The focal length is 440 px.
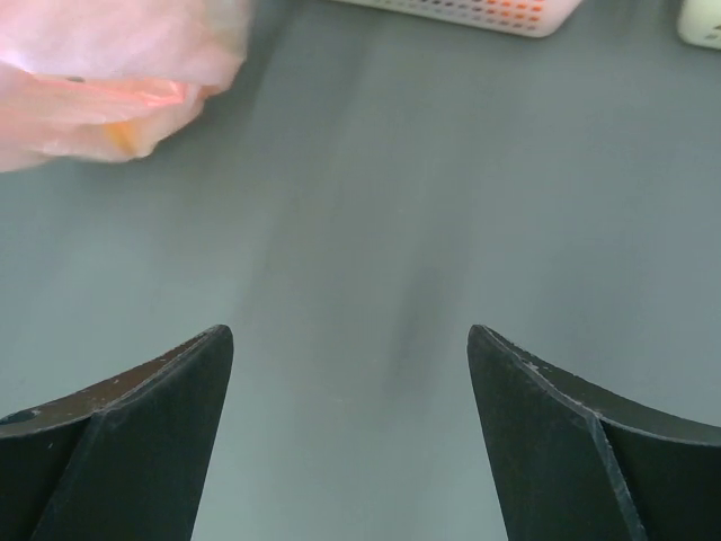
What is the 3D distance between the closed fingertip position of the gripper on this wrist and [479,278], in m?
0.196

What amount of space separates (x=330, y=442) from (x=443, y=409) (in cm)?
8.5

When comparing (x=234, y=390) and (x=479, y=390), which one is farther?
(x=234, y=390)

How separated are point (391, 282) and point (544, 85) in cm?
19.5

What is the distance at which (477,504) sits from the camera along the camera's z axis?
0.296 metres

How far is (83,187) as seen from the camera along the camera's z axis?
1.318ft

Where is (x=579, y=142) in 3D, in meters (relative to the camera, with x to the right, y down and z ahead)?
(0.164, -0.098, 0.327)

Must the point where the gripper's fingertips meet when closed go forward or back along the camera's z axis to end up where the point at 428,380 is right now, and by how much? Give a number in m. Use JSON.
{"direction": "forward", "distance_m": 0.167}

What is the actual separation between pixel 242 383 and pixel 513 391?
27.1 centimetres

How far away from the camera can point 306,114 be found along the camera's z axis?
0.373 m

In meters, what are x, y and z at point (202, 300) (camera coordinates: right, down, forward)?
(-0.129, 0.021, 0.359)

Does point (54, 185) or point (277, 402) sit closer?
point (277, 402)

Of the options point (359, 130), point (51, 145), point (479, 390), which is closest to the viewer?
point (479, 390)

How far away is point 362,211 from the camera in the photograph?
348 millimetres

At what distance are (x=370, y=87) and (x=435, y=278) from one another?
6.72 inches

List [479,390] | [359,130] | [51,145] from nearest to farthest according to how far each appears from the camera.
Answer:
[479,390]
[51,145]
[359,130]

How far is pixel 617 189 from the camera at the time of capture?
0.316 meters

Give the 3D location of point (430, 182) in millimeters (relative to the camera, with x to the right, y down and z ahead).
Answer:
(55, -71, 342)

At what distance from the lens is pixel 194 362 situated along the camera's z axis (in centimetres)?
11.1

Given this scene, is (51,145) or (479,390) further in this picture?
(51,145)

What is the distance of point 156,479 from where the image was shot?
0.091 meters

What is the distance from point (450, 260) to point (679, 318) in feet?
0.517

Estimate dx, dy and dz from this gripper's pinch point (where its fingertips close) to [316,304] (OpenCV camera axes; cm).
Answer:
(-3.1, 0.3, 19.2)

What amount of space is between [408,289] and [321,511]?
0.172 m

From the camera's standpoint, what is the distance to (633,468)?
62 millimetres

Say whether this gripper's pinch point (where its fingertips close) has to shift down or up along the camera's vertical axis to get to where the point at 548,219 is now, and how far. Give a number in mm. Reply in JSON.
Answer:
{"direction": "up", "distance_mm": 60}

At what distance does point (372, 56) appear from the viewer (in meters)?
0.372
